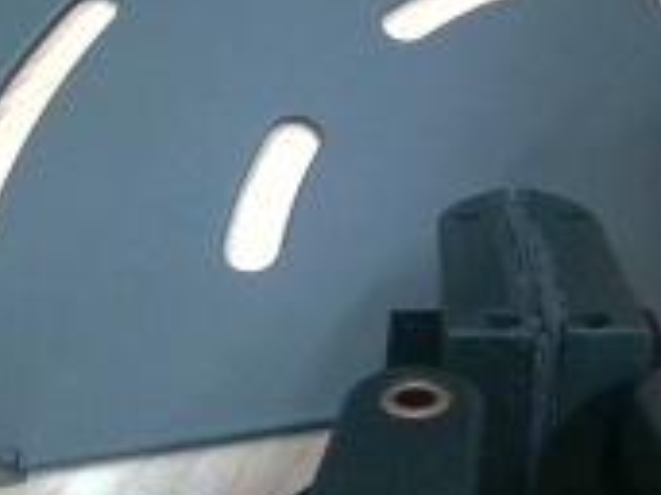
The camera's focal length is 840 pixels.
[request] If I'm looking through this camera, how far away is point <651, 272>? Tell me briefly.
[reply] Somewhere near 11.2 cm.
[request] Distance from point <651, 272> to point <295, 191>? Answer in a sentence.
[reply] I get 5.1 cm.
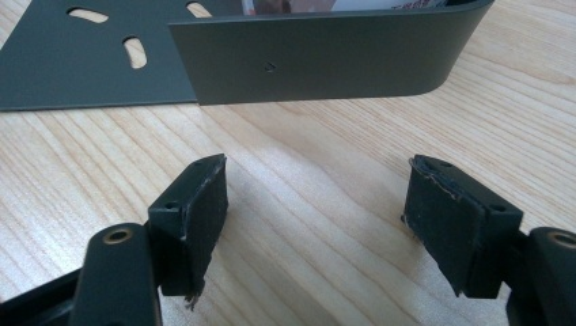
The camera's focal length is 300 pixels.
[request] If I'm looking through this camera, how far away is point <279, 166>? Tell me briefly.
[reply] Somewhere near 11.6 cm.
[request] Distance from point <328, 72> to the wall located at <326, 61>? Answer in a sentence.
[reply] I get 0.5 cm.
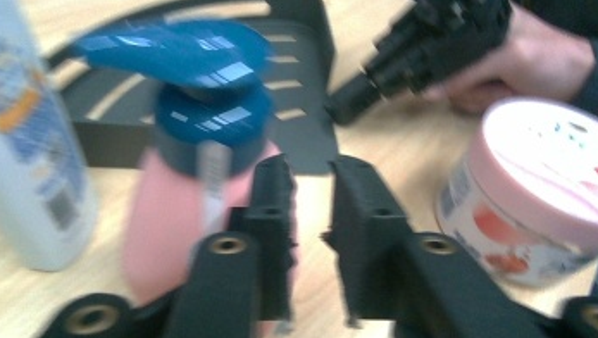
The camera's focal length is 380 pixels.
[request] If I'm looking through this camera, how far away is the bottle located at <169, 228>? Tell me briefly.
[reply] Somewhere near 13.1 cm.
[request] Distance from the bottle located at <169, 228> to point <142, 104>? Answer in a sentence.
[reply] I get 19.7 cm.
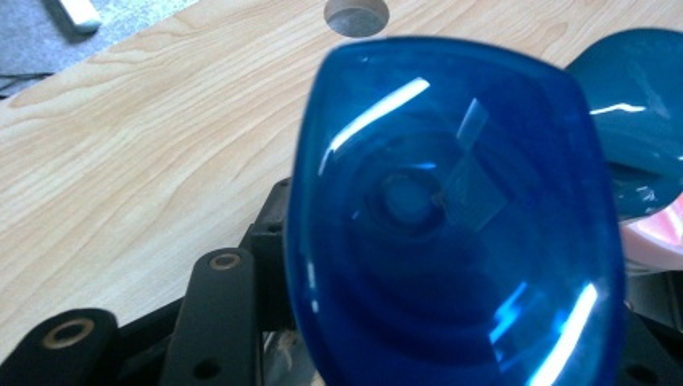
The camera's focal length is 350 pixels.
[request] If I'm looking through this camera, how far away is point <111, 69>? Tell me briefly.
[reply] Somewhere near 24.3 cm.
[request] Distance from point <111, 69> to point <211, 317>? Answer in a sentence.
[reply] I get 25.3 cm.
